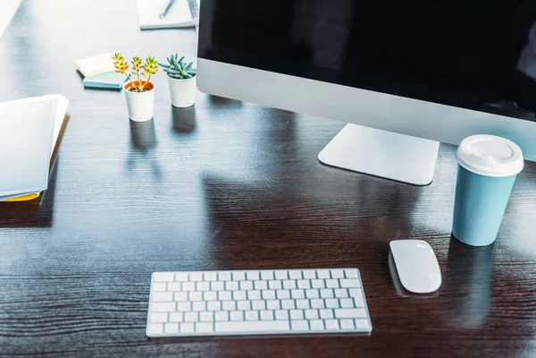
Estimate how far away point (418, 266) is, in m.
0.822
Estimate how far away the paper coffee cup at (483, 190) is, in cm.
82.8
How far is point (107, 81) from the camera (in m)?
1.278
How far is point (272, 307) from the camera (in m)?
0.755
